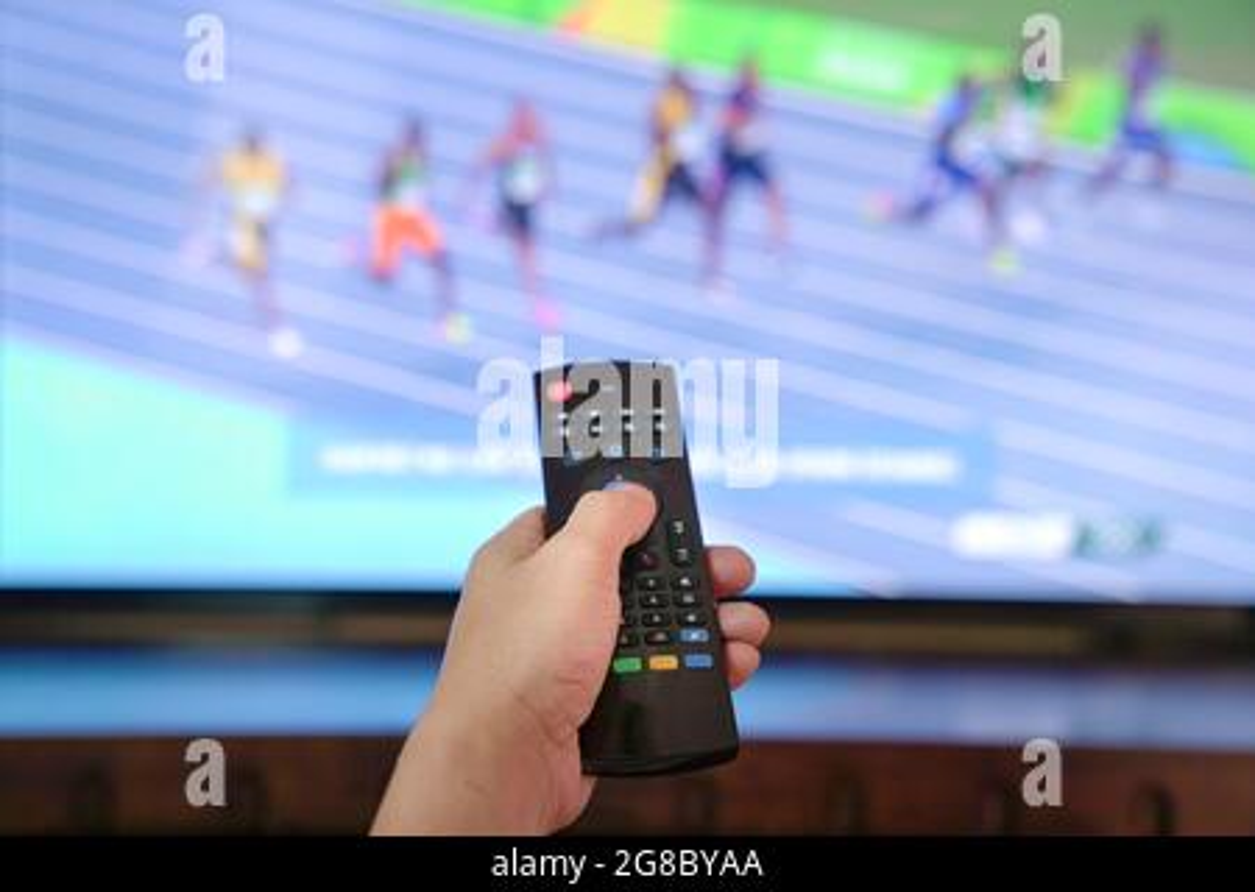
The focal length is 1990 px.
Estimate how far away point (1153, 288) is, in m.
1.044
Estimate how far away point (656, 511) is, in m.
0.752
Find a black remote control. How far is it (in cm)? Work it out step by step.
Pixel: (653, 572)
Edge pixels: (603, 363), (679, 770)
Apparent span = √((679 - 603)² + (770 - 363)²) = 414 px
Real span ≈ 15.5 cm
Distance from the camera = focal length · real span / apparent span = 1990 · 15.5 / 414 = 74.5 cm
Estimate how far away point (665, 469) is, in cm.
76.2
